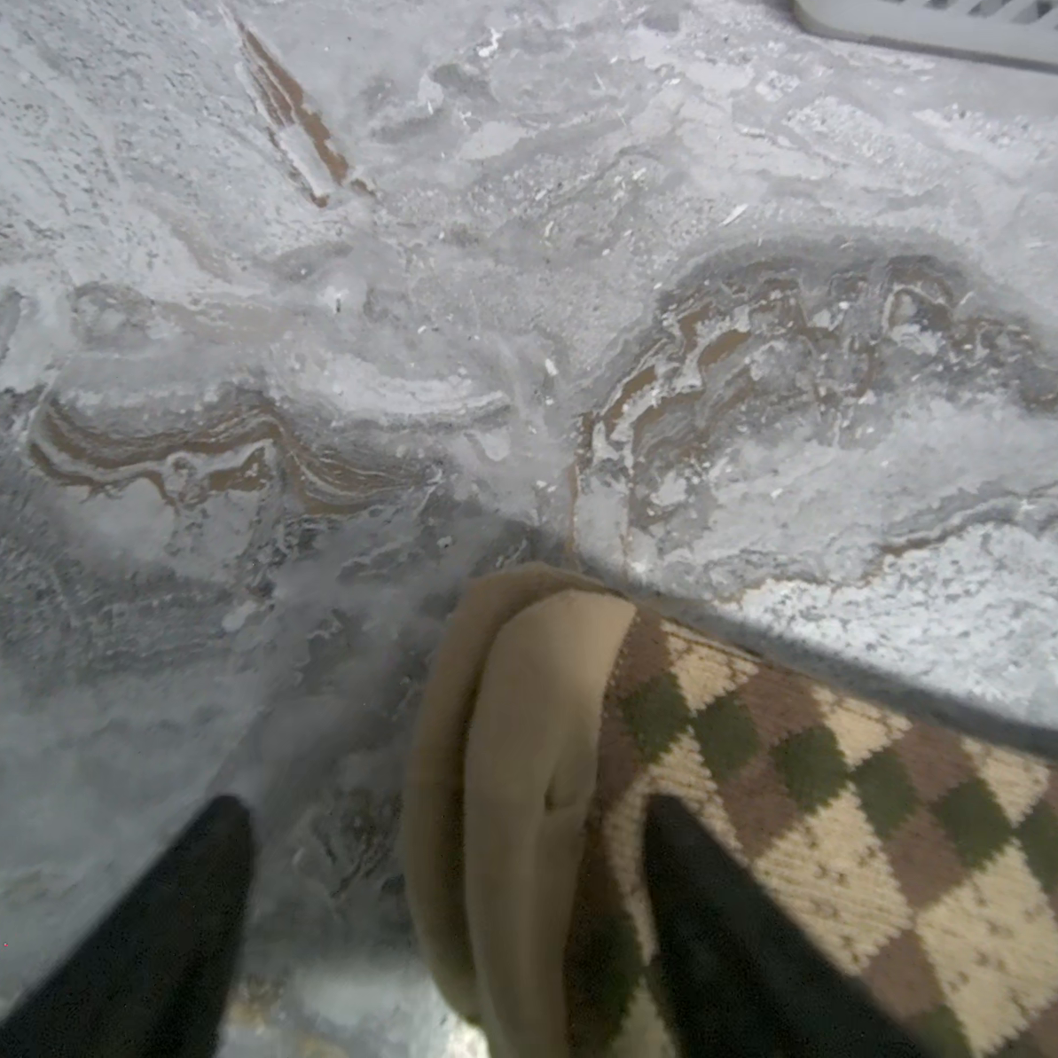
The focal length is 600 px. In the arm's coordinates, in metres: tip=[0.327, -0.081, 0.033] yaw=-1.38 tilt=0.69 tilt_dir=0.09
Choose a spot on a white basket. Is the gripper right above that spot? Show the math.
White basket: at (1056, 35)
Going straight down, the gripper lands at: (441, 798)
Error right in the image ≈ 0.147 m
Error up in the image ≈ 0.160 m
Image right, in the arm's axes = (cos(yaw), sin(yaw)) = (cos(-1.38), sin(-1.38)) = (0.190, -0.982)
Image up, in the arm's axes = (-sin(yaw), cos(yaw)) = (0.982, 0.190)
Move = error right * image right + error up * image up = 0.147 * (0.190, -0.982) + 0.160 * (0.982, 0.190) = (0.185, -0.114) m
New position = tip + move = (0.327, -0.081) + (0.185, -0.114) = (0.512, -0.195) m
Distance to move = sqrt(0.185^2 + (-0.114)^2) = 0.217 m
Lined up (within 0.02 m)? 0.217 >= 0.02, so no
